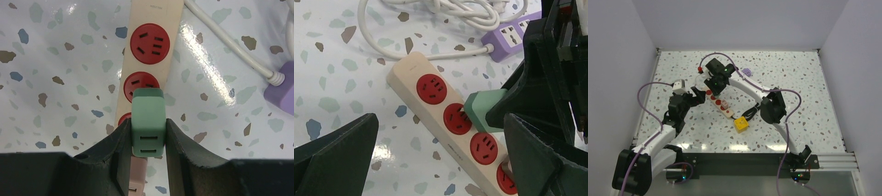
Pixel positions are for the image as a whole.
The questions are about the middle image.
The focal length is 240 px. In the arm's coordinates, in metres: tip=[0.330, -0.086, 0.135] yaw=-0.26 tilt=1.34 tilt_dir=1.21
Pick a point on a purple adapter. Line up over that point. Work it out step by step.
Purple adapter: pixel (509, 39)
Spot straight below the gripper: (394, 151)
Error right in the picture ~ 0.149 m
Error up in the picture ~ 0.174 m
Picture right, in the arm's axes = (cos(yaw), sin(yaw)) = (cos(-0.26), sin(-0.26)) = (0.966, -0.257)
Picture up, in the arm's axes = (-sin(yaw), cos(yaw)) = (0.257, 0.966)
Move = error right * picture right + error up * picture up = 0.149 * (0.966, -0.257) + 0.174 * (0.257, 0.966) = (0.189, 0.130) m
Target = tip + move = (0.330, -0.086) + (0.189, 0.130) = (0.519, 0.044) m
Distance to move = sqrt(0.189**2 + 0.130**2) = 0.229 m
Lined up before the move (within 0.02 m)? 0.229 >= 0.02, so no
